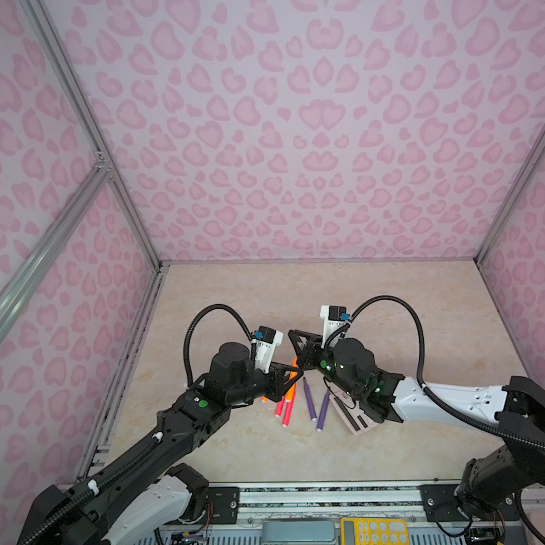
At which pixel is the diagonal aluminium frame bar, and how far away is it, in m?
(98, 174), 0.894 m
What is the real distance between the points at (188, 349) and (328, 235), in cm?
71.5
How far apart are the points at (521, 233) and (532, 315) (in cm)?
25.8
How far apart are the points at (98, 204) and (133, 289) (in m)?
0.30
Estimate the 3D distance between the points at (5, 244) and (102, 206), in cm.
33.6
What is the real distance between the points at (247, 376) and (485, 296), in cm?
87.8
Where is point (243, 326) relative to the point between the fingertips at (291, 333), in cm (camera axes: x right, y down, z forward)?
-9.4, -2.6, -9.4
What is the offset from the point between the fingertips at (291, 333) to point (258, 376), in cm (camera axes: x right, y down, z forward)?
-6.3, 7.6, -9.7
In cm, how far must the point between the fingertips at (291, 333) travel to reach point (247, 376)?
15.7
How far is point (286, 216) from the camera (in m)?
1.13
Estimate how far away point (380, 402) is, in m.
0.60
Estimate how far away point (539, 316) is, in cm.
98.1
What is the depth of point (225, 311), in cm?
66.1
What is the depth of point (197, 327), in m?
0.60
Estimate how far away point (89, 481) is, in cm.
44.6
